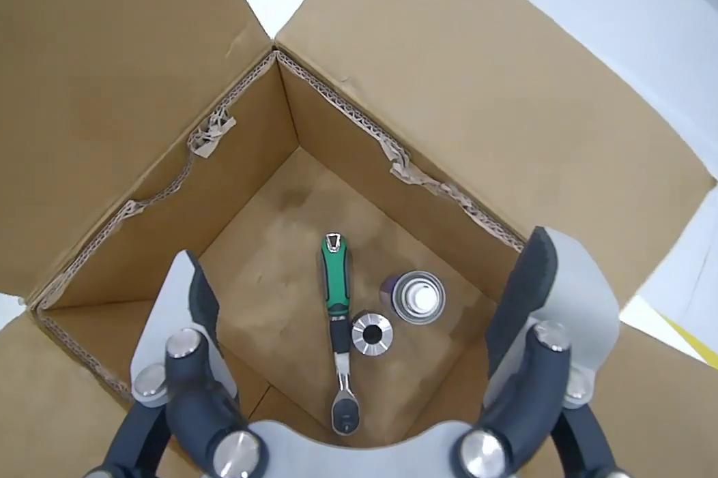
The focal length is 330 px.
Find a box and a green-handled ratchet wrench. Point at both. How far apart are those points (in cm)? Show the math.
Box: at (128, 118), depth ~ 18.0 cm
Green-handled ratchet wrench: at (334, 251), depth ~ 33.5 cm
Offset across the image ~ 13.3 cm
Depth offset = 33.5 - 18.0 = 15.5 cm
Straight-line distance = sqrt(offset across the image**2 + depth offset**2) = sqrt(13.3**2 + 15.5**2) = 20.4 cm
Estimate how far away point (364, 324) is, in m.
0.298
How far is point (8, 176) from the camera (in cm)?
15.0
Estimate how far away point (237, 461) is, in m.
0.057
